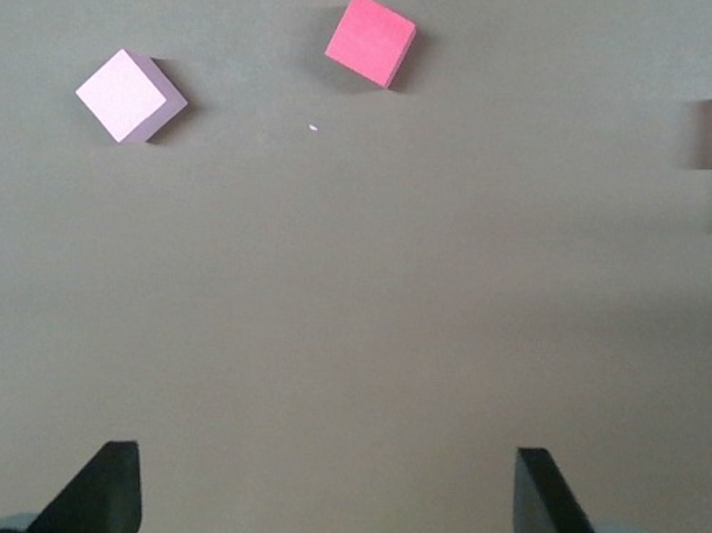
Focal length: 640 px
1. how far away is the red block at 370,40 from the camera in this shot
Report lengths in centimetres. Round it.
It's 55cm away.
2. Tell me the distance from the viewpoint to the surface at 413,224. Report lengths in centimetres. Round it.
Roughly 64cm.
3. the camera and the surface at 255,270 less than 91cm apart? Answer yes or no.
Yes
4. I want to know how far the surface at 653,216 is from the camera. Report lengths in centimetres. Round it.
Around 62cm.
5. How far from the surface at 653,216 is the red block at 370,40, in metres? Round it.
It comes to 0.33m.
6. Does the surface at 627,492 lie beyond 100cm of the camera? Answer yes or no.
No
